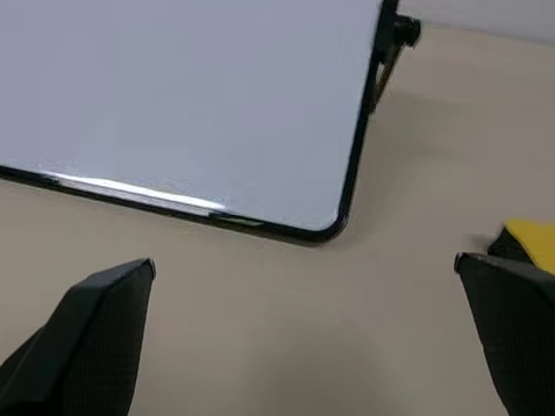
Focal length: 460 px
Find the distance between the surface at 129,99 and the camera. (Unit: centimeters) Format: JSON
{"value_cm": 23.5}

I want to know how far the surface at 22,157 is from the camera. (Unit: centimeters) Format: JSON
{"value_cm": 22.8}

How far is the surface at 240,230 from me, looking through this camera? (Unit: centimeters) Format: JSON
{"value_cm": 22.6}

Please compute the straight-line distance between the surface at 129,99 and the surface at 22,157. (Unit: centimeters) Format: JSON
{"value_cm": 6.2}

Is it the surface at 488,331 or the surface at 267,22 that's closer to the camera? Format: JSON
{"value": "surface at 488,331"}

